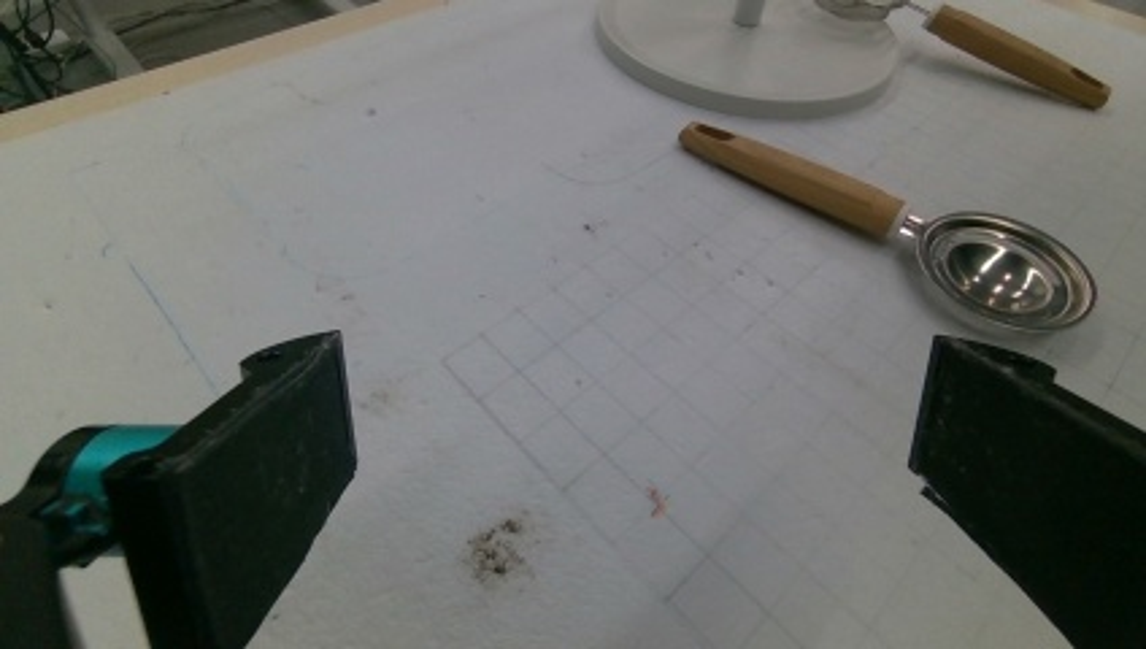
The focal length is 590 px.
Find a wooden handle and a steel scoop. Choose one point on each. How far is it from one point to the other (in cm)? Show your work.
Wooden handle: at (844, 198), depth: about 28.2 cm
Steel scoop: at (995, 263), depth: about 26.6 cm
Difference in the image plane: about 7.0 cm
Depth difference = 28.2 - 26.6 = 1.6 cm
Total distance = sqrt(difference in the image plane^2 + depth difference^2) = sqrt(7.0^2 + 1.6^2) = 7.2 cm
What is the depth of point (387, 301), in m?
0.250
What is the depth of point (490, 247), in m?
0.273
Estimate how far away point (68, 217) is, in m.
0.273
